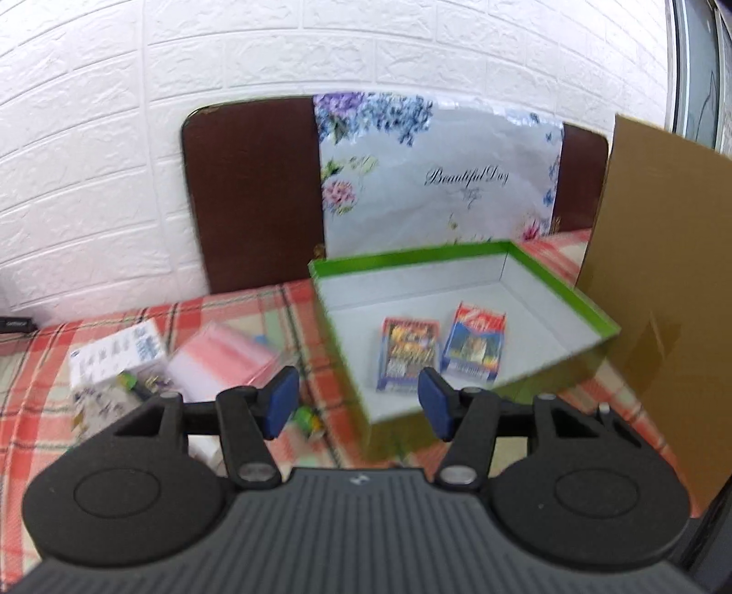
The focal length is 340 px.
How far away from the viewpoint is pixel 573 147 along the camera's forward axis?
54.1cm

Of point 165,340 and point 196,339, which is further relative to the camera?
point 165,340

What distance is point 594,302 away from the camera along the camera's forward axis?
351 mm

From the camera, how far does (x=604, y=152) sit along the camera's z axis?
584mm

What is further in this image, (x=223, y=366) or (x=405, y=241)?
(x=405, y=241)

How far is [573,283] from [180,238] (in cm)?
58.0

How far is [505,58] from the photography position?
0.42 m

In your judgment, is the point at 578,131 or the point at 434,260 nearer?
the point at 434,260

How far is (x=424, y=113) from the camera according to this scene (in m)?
0.41

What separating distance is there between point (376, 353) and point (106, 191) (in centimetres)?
38.9

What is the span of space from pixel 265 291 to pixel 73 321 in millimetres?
314

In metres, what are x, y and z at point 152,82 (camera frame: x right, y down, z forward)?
(-0.241, -0.251, 0.291)

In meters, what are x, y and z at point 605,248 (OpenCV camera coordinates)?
(0.295, -0.055, 0.325)

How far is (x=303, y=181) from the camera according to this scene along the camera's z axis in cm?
41.0

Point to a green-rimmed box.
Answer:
(562,278)

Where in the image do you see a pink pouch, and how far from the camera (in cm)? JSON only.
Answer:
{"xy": [220, 361], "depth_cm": 28.5}

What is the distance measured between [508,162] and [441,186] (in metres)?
0.14

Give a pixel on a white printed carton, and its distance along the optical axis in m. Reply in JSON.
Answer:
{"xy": [114, 356], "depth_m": 0.279}

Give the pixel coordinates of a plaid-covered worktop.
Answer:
[135, 316]

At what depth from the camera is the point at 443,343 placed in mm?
356

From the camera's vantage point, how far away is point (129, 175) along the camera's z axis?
0.34 m
